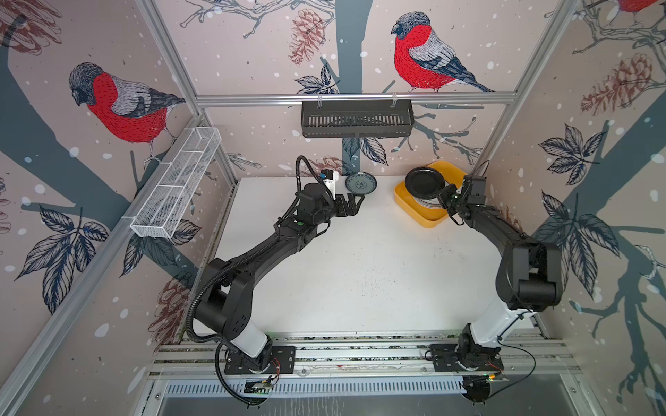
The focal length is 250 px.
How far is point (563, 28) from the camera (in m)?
0.759
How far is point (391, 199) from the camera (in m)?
1.151
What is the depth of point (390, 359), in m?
0.754
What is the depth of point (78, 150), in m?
0.551
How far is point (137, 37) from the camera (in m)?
0.715
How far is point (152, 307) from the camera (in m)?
0.762
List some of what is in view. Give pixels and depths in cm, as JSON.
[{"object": "black hanging wire basket", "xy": [329, 120], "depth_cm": 107.6}]
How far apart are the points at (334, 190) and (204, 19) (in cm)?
75.5
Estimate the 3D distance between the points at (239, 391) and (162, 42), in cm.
105.8
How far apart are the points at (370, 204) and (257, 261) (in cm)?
70.4
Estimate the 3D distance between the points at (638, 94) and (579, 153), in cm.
17.4
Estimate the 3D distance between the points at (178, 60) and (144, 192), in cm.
45.9
